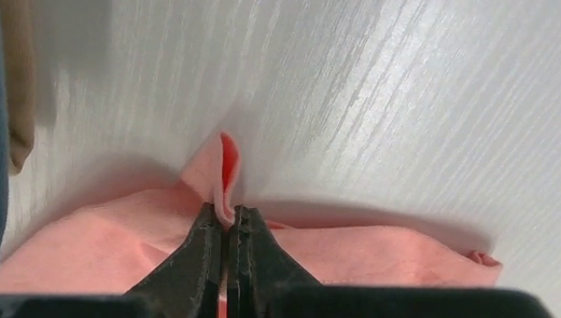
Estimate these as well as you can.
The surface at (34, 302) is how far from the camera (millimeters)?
roughly 31 mm
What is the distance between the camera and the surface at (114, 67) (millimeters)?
roughly 127 mm
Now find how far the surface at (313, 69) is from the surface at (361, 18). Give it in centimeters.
roughly 1.9 cm
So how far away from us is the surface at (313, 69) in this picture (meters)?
roughly 0.133 m
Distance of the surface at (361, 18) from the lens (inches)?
roughly 4.9 in
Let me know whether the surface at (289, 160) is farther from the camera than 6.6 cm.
yes
